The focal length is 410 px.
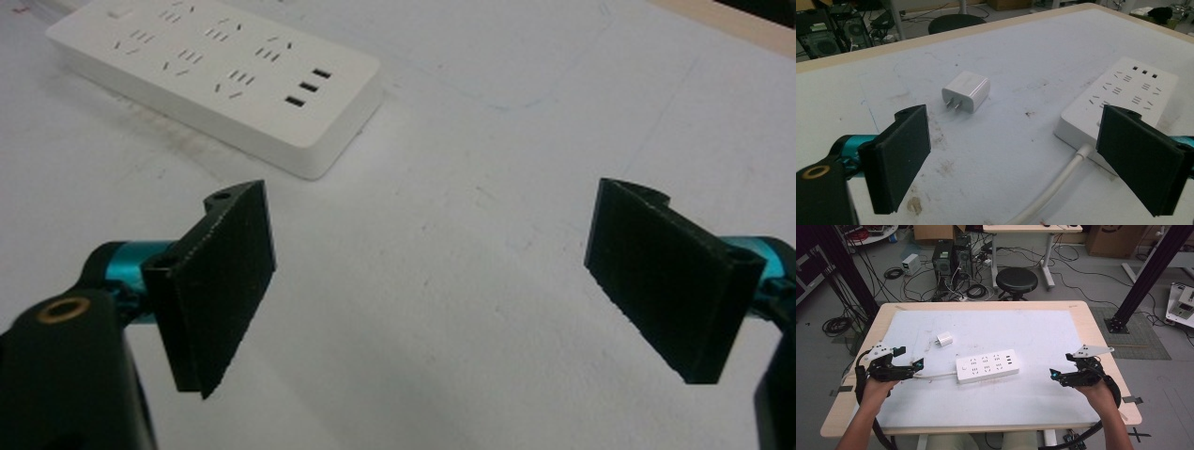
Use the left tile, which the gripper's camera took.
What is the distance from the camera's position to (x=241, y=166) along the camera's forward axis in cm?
25.0

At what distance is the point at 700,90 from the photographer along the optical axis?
0.293m

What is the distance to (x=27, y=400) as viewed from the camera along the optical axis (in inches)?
1.92

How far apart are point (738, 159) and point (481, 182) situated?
0.169 metres

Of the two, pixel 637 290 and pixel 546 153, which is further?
pixel 546 153

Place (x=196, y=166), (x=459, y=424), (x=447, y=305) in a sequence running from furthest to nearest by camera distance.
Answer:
(x=196, y=166), (x=447, y=305), (x=459, y=424)

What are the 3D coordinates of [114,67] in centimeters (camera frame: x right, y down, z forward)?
(-17.6, -9.9, 25.3)

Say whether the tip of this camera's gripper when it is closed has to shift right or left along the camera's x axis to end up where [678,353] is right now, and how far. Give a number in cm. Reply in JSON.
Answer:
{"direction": "right", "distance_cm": 4.6}

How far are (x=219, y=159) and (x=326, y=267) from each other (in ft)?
0.334

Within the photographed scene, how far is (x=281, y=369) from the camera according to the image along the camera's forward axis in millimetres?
187

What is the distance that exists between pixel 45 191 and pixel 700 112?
1.389ft

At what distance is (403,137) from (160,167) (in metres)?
0.150

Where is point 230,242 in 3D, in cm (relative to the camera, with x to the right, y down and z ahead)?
(-3.6, 0.4, 8.7)

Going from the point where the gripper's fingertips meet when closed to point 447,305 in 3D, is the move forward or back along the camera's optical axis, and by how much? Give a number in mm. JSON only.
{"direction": "forward", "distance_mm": 92}

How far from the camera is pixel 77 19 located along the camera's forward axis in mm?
276

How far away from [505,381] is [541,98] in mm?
195

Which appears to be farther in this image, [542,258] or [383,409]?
[542,258]

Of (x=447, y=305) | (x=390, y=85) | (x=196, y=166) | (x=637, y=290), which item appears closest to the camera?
(x=637, y=290)

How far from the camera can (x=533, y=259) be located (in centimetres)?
21.9

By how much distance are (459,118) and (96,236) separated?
226mm

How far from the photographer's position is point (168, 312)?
0.070 m

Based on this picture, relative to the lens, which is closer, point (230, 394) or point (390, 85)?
point (230, 394)

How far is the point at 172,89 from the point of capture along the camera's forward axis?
9.53 inches

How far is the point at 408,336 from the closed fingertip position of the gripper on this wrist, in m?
0.097

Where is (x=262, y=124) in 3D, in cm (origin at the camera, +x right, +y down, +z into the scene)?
(-7.6, -5.6, 22.8)

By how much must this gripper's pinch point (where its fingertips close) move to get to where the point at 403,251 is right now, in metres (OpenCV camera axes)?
(-0.006, 0.008, 0.108)

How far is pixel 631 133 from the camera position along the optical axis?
269 mm
